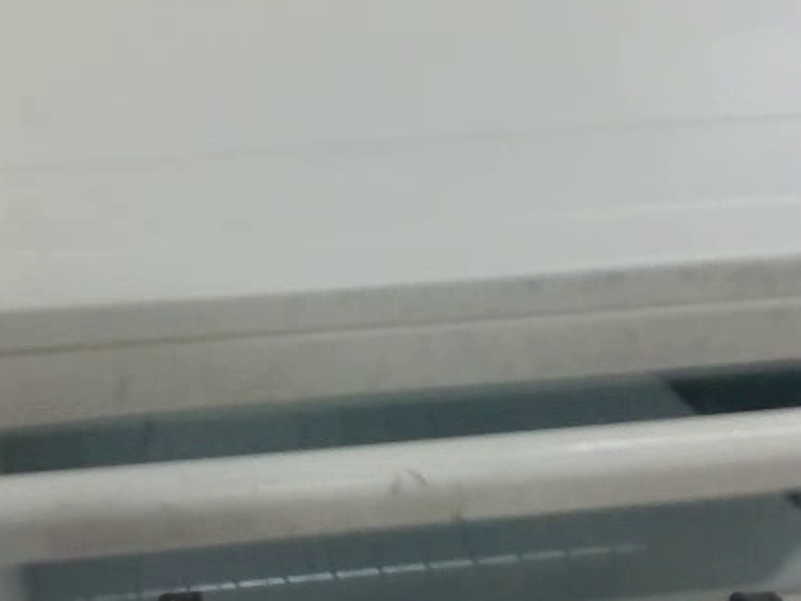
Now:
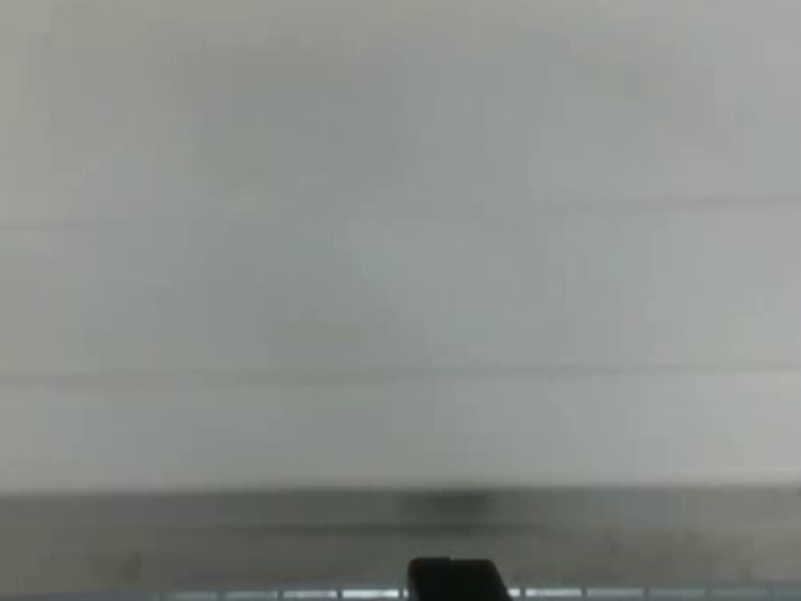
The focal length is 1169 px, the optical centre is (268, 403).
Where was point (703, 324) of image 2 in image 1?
[474, 195]
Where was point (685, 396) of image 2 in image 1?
[468, 232]
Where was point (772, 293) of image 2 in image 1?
[512, 178]
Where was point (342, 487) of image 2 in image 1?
[269, 292]
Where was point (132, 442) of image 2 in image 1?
[132, 276]
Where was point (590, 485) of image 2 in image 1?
[419, 280]
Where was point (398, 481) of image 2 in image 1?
[303, 285]
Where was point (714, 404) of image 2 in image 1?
[486, 234]
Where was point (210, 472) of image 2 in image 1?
[184, 288]
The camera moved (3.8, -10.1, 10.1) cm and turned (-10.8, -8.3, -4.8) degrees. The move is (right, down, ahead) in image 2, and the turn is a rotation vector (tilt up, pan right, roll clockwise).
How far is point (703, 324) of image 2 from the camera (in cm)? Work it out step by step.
Same point in image 1: (474, 195)
Lens distortion: small
With the camera's turn undone = (474, 195) rotated by (10.8, 8.3, 4.8) degrees = (699, -29)
Disparity in y = -29 - 324 = -353 px
Pixels from centre = -29 - 403 = -432 px
Depth = (focal length * move down - pixels from centre * move ahead) / disparity = (1169 * (-10.1) - (-432) * 10.1) / (-353) = (-11806.9 - (-4363.2)) / (-353) = -7443.7 / (-353) = 21.1 cm
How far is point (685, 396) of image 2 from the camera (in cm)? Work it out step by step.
Same point in image 1: (468, 232)
Lens distortion: small
With the camera's turn undone = (468, 232) rotated by (10.8, 8.3, 4.8) degrees = (687, 13)
Disparity in y = 13 - 396 = -383 px
Pixels from centre = 13 - 403 = -390 px
Depth = (focal length * move down - pixels from centre * move ahead) / disparity = (1169 * (-10.1) - (-390) * 10.1) / (-383) = (-11806.9 - (-3939)) / (-383) = -7867.9 / (-383) = 20.5 cm
